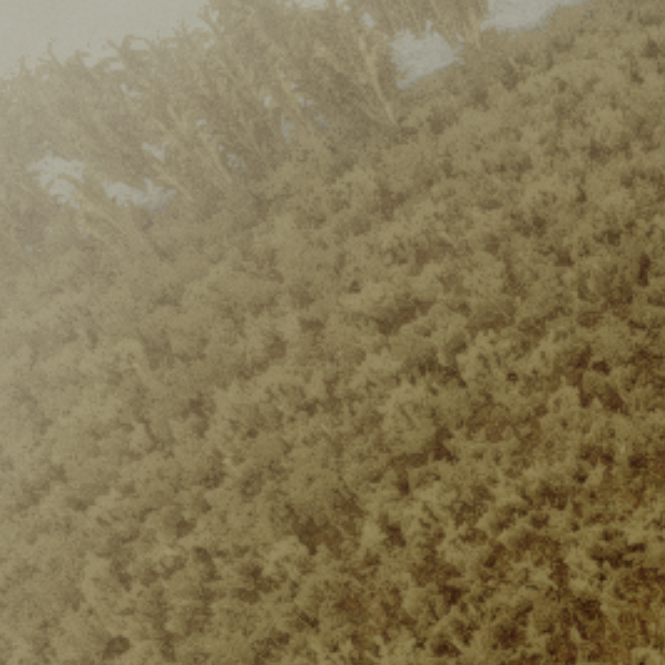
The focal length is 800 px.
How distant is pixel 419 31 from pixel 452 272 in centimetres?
565

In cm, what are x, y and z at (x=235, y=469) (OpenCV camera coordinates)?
(-103, 160, 964)

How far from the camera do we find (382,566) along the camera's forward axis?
779 cm

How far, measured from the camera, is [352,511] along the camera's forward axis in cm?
878

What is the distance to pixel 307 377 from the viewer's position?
10153 mm

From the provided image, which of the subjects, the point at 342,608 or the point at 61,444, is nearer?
the point at 342,608

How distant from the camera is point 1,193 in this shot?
48.0 feet

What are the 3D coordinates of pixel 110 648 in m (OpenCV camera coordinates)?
(-2.30, 3.46, 9.31)

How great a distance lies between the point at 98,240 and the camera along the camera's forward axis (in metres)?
13.0

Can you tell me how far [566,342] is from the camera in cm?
839

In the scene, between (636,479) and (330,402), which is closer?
(636,479)

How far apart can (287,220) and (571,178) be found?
4108mm

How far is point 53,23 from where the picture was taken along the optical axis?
899 inches

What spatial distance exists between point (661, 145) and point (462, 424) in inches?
171

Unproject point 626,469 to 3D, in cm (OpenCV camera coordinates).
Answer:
(289, 135, 738)

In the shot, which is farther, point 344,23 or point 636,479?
point 344,23

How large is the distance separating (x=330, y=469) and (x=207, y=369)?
2490 mm

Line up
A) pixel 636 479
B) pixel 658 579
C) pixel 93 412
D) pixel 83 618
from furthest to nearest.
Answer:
1. pixel 93 412
2. pixel 83 618
3. pixel 636 479
4. pixel 658 579

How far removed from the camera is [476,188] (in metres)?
10.2

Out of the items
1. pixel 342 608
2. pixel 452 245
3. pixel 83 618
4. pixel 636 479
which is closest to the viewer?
pixel 636 479

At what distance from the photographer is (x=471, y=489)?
8056 millimetres

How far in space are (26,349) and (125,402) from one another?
219cm

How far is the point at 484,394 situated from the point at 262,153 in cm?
588
